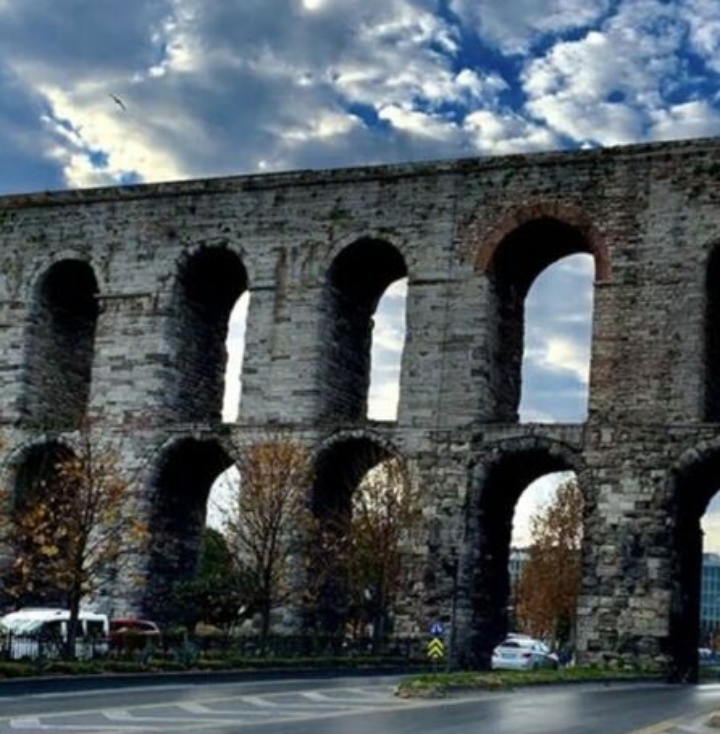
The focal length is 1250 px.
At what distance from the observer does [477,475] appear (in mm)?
39198

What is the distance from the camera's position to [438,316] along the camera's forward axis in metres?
41.0

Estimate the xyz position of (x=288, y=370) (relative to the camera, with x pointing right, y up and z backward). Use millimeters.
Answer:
(-2430, -114, -42167)

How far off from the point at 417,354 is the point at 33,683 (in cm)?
1884

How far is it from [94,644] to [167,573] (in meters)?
12.5

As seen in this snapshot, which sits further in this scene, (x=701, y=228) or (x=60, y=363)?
(x=60, y=363)

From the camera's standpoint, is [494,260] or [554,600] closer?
[494,260]

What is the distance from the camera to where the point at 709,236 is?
128 ft

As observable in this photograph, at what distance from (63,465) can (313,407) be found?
347 inches

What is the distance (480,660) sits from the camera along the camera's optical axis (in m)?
40.0

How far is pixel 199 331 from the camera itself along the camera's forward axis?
4591cm

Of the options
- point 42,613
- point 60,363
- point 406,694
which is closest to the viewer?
point 406,694

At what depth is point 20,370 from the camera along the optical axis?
45150 mm

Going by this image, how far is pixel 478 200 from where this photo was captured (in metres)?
41.5

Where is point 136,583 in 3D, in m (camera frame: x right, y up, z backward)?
(-7.49, -7.24, -41.24)

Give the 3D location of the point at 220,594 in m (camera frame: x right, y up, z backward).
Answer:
(-4.81, -7.84, -42.48)

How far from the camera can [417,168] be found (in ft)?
139

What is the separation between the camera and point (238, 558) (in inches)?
1593

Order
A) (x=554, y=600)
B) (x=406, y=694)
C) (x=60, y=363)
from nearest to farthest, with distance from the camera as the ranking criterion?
(x=406, y=694) → (x=60, y=363) → (x=554, y=600)

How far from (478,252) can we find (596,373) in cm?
556

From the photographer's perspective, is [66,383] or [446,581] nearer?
[446,581]

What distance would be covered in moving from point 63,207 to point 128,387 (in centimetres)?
776

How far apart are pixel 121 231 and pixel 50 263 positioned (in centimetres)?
300
